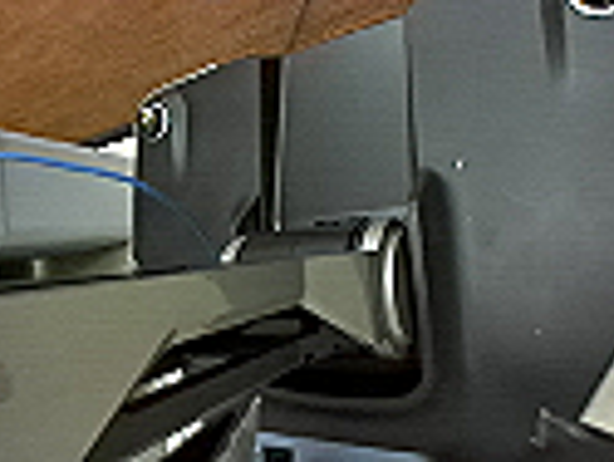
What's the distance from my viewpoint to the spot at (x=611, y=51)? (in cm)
36.0 cm.
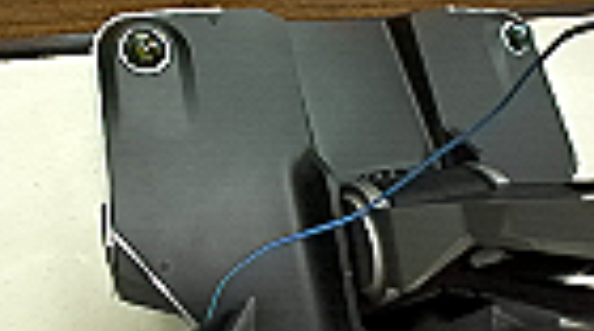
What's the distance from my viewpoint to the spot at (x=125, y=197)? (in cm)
40.0 cm.
